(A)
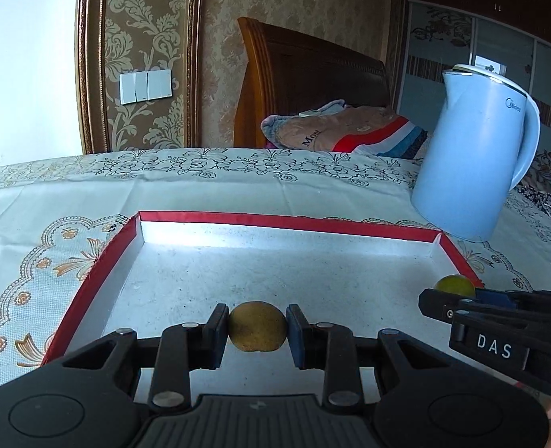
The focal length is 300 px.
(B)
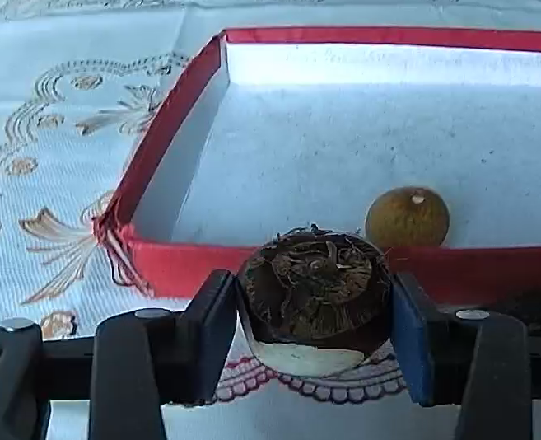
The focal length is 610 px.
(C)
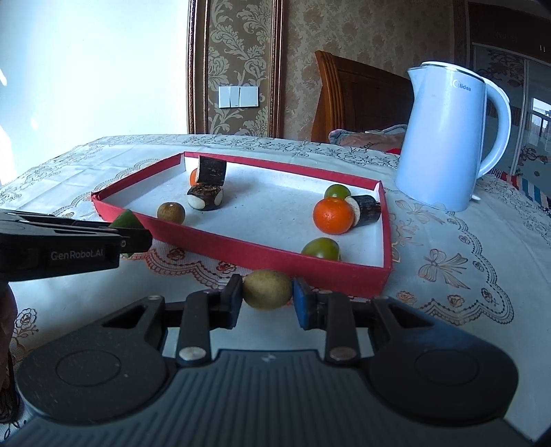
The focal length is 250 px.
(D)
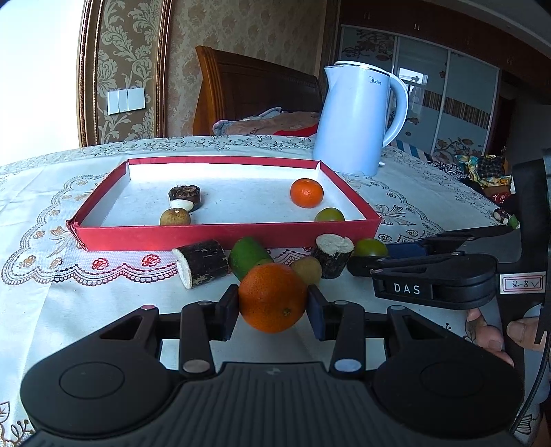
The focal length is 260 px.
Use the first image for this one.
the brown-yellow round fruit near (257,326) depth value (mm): 132
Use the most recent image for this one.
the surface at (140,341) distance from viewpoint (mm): 68
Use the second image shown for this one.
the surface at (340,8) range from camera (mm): 473
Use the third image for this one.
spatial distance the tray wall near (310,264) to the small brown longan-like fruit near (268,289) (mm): 65
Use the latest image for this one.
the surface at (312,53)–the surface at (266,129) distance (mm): 1804
